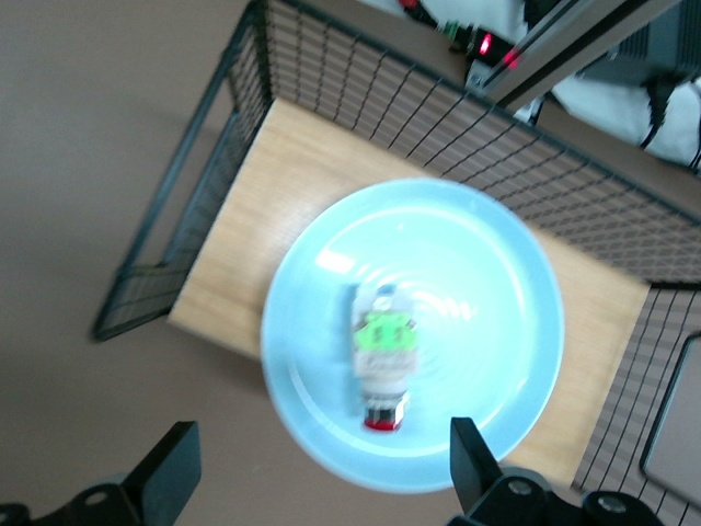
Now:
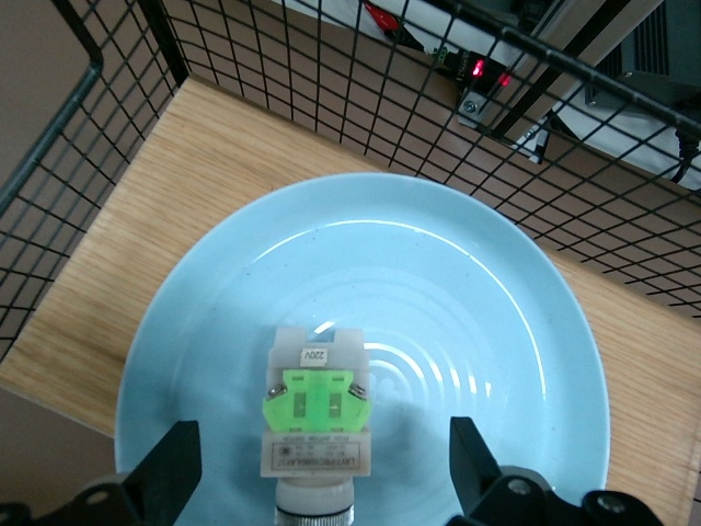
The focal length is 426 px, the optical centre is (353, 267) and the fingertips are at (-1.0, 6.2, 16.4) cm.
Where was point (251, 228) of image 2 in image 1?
[334, 219]
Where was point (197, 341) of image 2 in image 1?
[301, 294]
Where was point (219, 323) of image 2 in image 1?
[313, 282]
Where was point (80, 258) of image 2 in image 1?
[216, 237]
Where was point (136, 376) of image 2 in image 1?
[270, 317]
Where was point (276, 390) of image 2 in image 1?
[361, 325]
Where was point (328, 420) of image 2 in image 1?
[394, 342]
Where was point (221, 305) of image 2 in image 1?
[315, 270]
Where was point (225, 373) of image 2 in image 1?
[319, 314]
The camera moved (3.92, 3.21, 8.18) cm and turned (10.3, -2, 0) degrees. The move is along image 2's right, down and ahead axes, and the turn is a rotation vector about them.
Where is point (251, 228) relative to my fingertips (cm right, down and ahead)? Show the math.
Match in image 1: (334, 219)
Lens distortion: small
Without the rotation = (334, 219) rotated by (-10.3, 2, 0) degrees = (349, 296)
Shift in x = 349 - 251 = 98 px
Pixels from centre = 349 - 353 = -4 px
Depth = (focal length * move right - pixels from centre * move ahead) / shift = (426 * 3.92 - (-4) * 8.18) / 98 = (1669.92 - (-32.72)) / 98 = 1702.64 / 98 = 17.4 cm
Right of the camera = (x - centre x) * depth / focal length = (251 - 353) * 17.4 / 426 = -4.2 cm
Down from the camera = (y - centre y) * depth / focal length = (228 - 267) * 17.4 / 426 = -1.6 cm
From the fingertips = (right, down, depth) - fingertips = (-4.2, -1.6, 17.4) - (-1.0, 6.2, 16.4) = (-3.2, -7.8, 1.0) cm
Would closing now pinch that exact spot? no
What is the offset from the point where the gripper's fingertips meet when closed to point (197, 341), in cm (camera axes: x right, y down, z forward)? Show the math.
Match in image 1: (301, 294)
Lens distortion: small
Without the rotation = (301, 294) rotated by (-10.3, 2, 0) degrees = (315, 372)
Shift in x = 315 - 197 = 118 px
Pixels from centre = 315 - 353 = -38 px
Depth = (focal length * move right - pixels from centre * move ahead) / shift = (426 * 3.92 - (-38) * 8.18) / 118 = (1669.92 - (-310.84)) / 118 = 1980.76 / 118 = 16.8 cm
Right of the camera = (x - centre x) * depth / focal length = (197 - 353) * 16.8 / 426 = -6.2 cm
Down from the camera = (y - centre y) * depth / focal length = (341 - 267) * 16.8 / 426 = 2.9 cm
From the fingertips = (right, down, depth) - fingertips = (-6.2, 2.9, 16.8) - (-1.0, 6.2, 16.4) = (-5.2, -3.3, 0.4) cm
Would closing now pinch that exact spot? no
